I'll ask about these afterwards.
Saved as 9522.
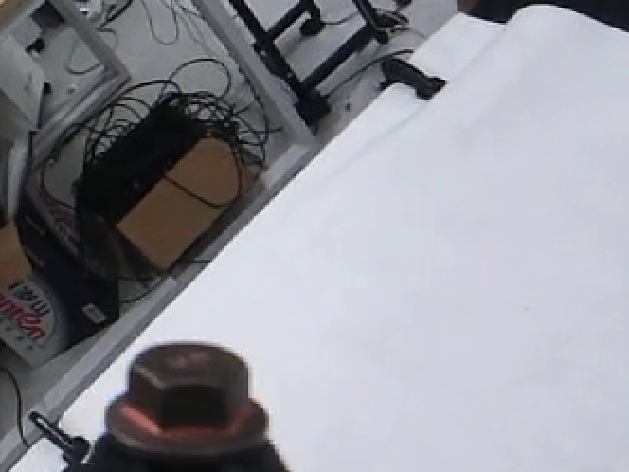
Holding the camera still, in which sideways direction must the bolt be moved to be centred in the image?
right

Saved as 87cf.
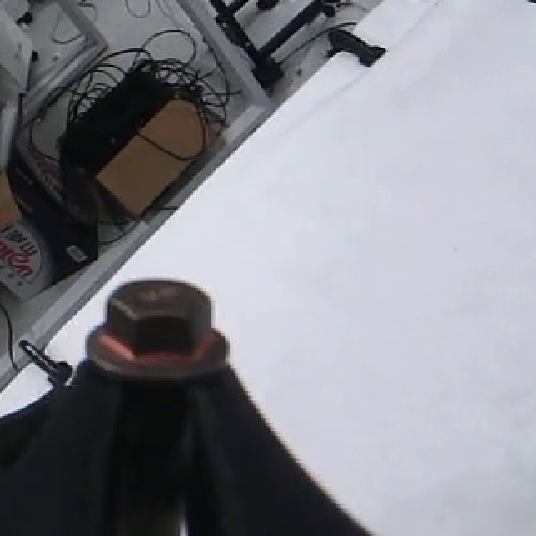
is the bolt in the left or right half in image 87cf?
left

